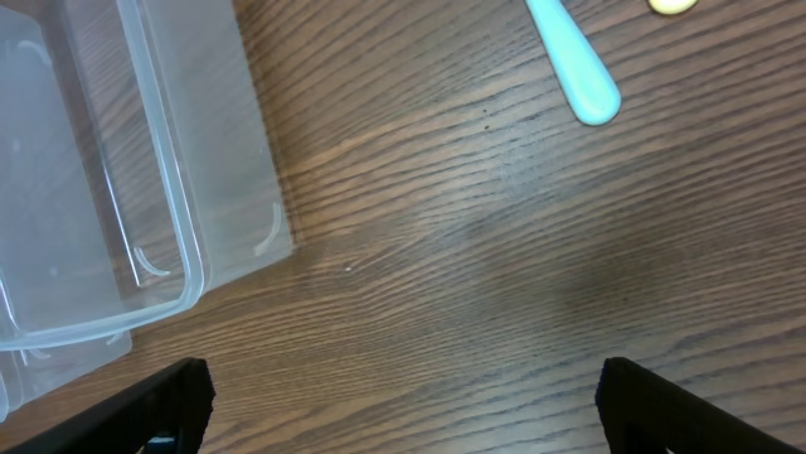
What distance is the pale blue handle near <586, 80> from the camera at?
0.204m.
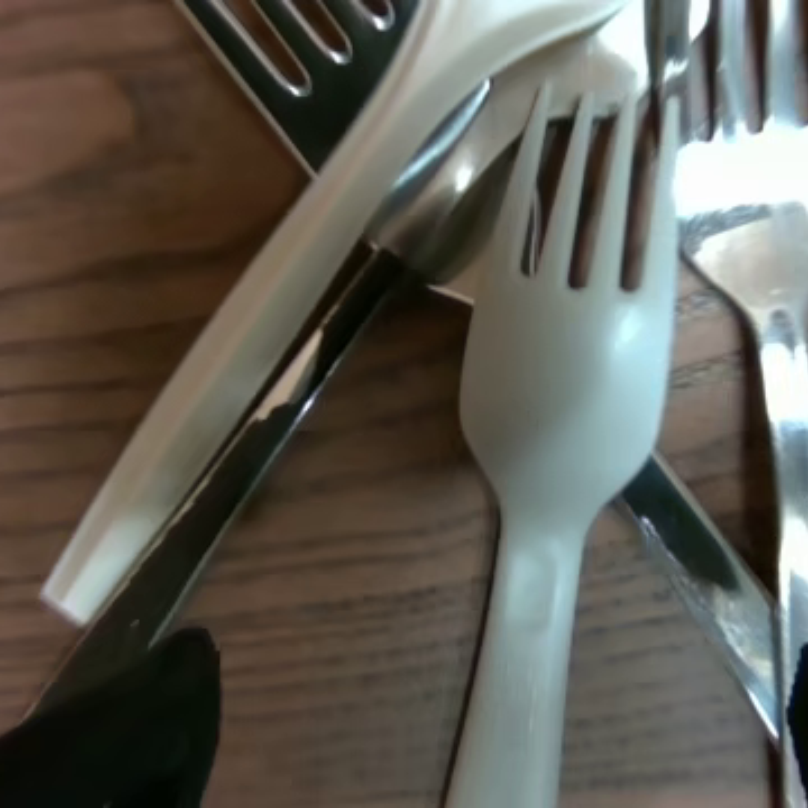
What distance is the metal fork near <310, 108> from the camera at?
0.096m.
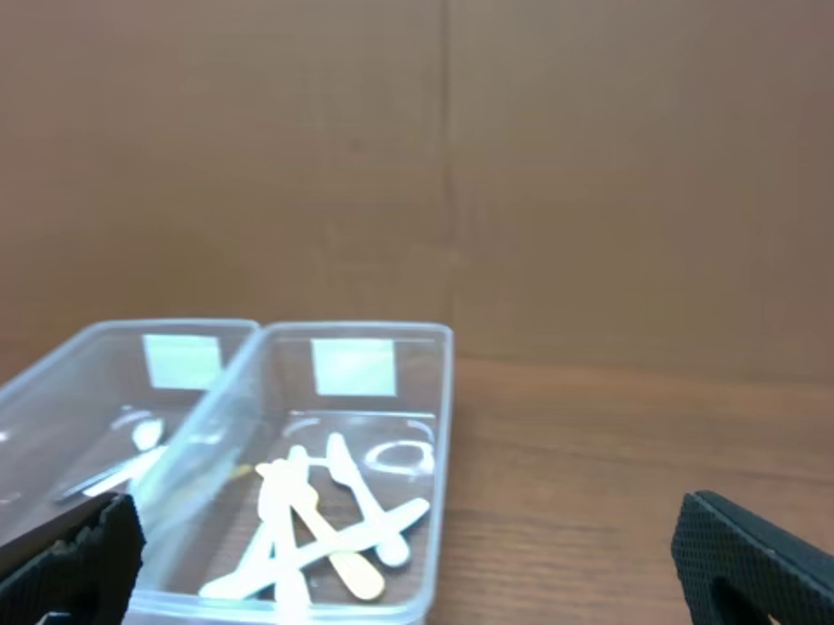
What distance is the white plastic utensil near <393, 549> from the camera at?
0.406m.
